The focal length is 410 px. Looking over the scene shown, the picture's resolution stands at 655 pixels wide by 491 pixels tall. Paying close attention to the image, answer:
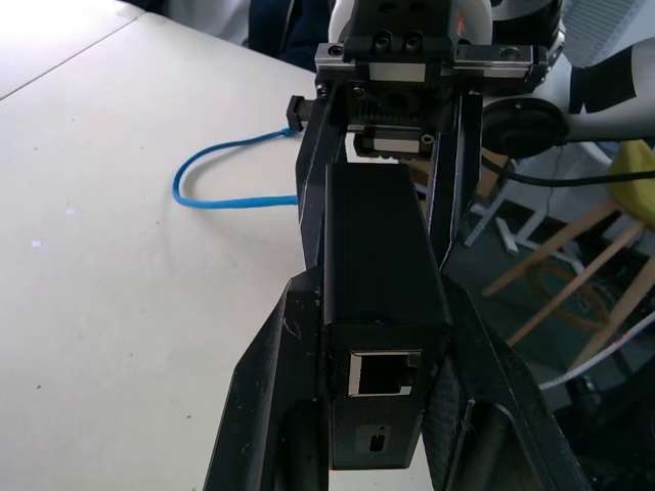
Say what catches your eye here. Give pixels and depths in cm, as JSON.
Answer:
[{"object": "black box", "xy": [380, 266], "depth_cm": 7.1}]

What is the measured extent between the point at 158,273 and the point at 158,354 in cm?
6.1

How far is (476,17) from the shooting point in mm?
160

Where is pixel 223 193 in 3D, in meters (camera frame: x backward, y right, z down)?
(-0.352, -0.091, -0.047)

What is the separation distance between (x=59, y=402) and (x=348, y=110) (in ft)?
0.626

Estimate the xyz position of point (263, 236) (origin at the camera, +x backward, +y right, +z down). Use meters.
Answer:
(-0.326, -0.052, -0.009)

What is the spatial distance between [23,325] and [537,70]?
264 millimetres

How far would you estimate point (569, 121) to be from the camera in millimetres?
280

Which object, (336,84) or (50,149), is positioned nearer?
(336,84)

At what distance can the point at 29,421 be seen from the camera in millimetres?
182

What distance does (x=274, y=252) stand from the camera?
317 mm

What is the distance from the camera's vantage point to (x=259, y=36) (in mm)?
834

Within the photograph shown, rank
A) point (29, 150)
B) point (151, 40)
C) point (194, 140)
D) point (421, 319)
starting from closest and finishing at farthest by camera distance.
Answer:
point (421, 319), point (29, 150), point (194, 140), point (151, 40)

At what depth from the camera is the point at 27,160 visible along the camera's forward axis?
30.4 cm

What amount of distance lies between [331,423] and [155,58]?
56.4 cm

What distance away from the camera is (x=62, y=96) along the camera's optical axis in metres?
0.382

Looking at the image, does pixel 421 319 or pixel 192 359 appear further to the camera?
pixel 192 359

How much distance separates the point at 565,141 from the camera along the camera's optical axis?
0.967ft
